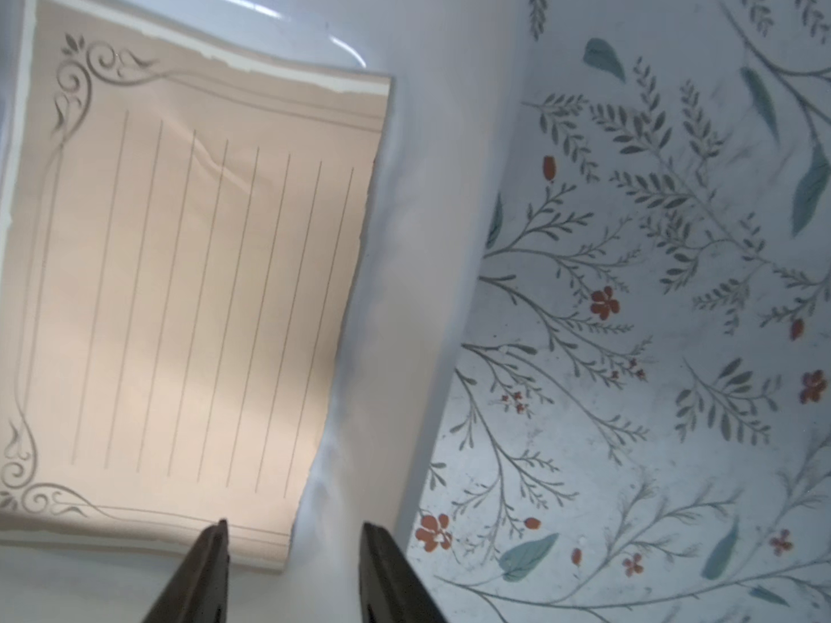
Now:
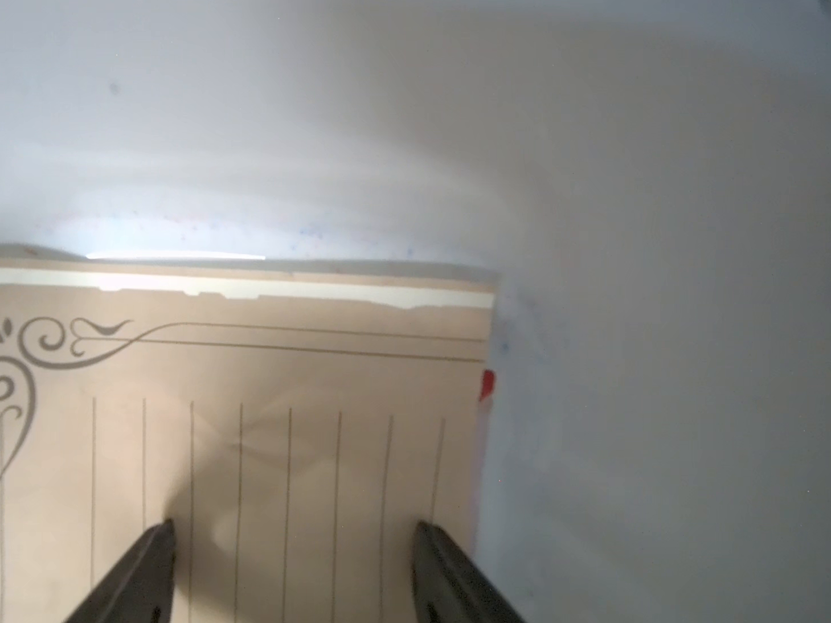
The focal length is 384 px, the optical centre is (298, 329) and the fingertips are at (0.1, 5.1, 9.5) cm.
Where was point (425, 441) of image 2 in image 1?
[340, 182]
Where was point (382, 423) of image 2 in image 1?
[315, 165]
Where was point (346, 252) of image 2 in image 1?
[306, 52]
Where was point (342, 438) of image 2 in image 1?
[288, 173]
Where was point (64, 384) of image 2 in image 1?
[110, 94]
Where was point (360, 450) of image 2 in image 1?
[299, 183]
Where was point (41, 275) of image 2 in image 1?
[106, 11]
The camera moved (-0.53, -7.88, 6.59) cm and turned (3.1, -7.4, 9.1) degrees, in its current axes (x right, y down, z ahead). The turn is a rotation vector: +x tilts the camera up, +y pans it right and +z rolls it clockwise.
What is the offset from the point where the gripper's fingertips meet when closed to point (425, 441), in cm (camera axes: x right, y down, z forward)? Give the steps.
Same point in image 1: (340, 182)
Lens distortion: small, but non-square pixels can throw off triangulation
Estimated depth: about 9.1 cm
Right of the camera: about 3.0 cm
Down from the camera: about 2.5 cm
From the fingertips = (right, down, depth) - fingertips = (3.0, 2.5, 9.1) - (0.1, 5.1, 9.5) = (2.9, -2.6, -0.4) cm
Between the fingers? no
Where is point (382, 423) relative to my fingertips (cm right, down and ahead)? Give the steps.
Same point in image 1: (315, 165)
Lens distortion: small, but non-square pixels can throw off triangulation
Estimated depth: about 9.1 cm
Right of the camera = (x - centre x) * depth / focal length = (382 - 298) * 9.1 / 384 = 2.0 cm
Down from the camera = (y - centre y) * depth / focal length = (423 - 329) * 9.1 / 384 = 2.2 cm
From the fingertips = (right, down, depth) - fingertips = (2.0, 2.2, 9.1) - (0.1, 5.1, 9.5) = (1.9, -2.9, -0.4) cm
Between the fingers? no
